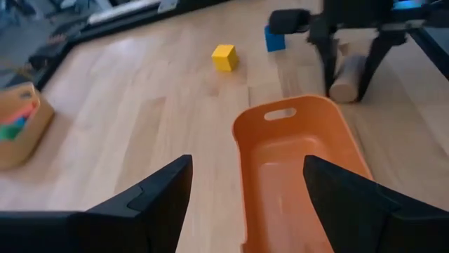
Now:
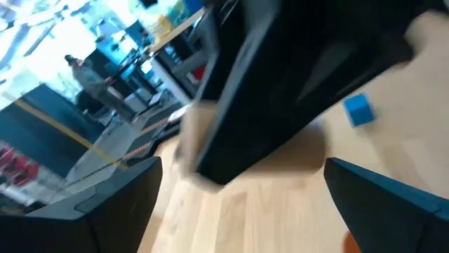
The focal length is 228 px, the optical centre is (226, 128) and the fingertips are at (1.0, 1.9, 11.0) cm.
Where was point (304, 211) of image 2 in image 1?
[212, 113]
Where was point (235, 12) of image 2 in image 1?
out of view
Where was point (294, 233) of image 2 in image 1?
[201, 132]
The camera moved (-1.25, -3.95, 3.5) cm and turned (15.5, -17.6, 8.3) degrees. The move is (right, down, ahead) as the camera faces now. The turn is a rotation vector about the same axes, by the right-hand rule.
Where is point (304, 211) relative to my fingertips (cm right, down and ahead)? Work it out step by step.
Same point in image 1: (212, 113)
Lens distortion: small
Without the rotation = (212, 113) rotated by (-15.5, 17.6, -8.3) degrees = (286, 173)
Disparity in y = 173 - 211 = -38 px
Pixels from centre = 173 - 128 = 45 px
Depth = (focal length * move down - pixels from centre * move ahead) / disparity = (228 * (-3.95) - 45 * 3.5) / (-38) = (-900.6 - 157.5) / (-38) = -1058.1 / (-38) = 27.8 cm
Right of the camera = (x - centre x) * depth / focal length = (304 - 226) * 27.8 / 228 = 9.5 cm
Down from the camera = (y - centre y) * depth / focal length = (211 - 128) * 27.8 / 228 = 10.1 cm
From the fingertips = (right, down, depth) - fingertips = (9.5, 10.1, 27.8) - (1.0, 1.9, 11.0) = (8.5, 8.2, 16.8) cm
Between the fingers? no
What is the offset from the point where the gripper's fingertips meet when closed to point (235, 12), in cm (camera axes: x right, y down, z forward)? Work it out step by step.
Same point in image 1: out of view, so can't triangulate
Depth by eye: about 12.2 cm
Right of the camera = (x - centre x) * depth / focal length = (235 - 226) * 12.2 / 228 = 0.5 cm
Down from the camera = (y - centre y) * depth / focal length = (12 - 128) * 12.2 / 228 = -6.2 cm
From the fingertips = (right, down, depth) - fingertips = (0.5, -6.2, 12.2) - (1.0, 1.9, 11.0) = (-0.5, -8.1, 1.2) cm
Between the fingers? no
